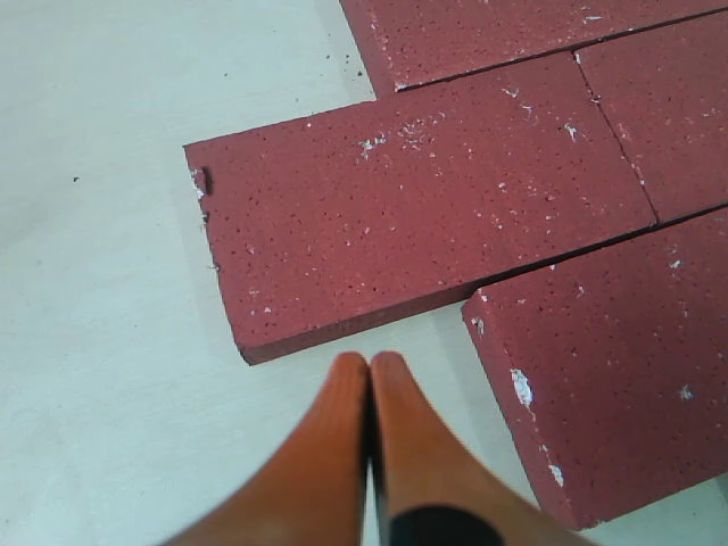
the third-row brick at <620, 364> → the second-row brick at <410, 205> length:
13.1 centimeters
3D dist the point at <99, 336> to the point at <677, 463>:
30.4 centimeters
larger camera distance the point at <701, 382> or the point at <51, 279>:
The point at <51, 279>
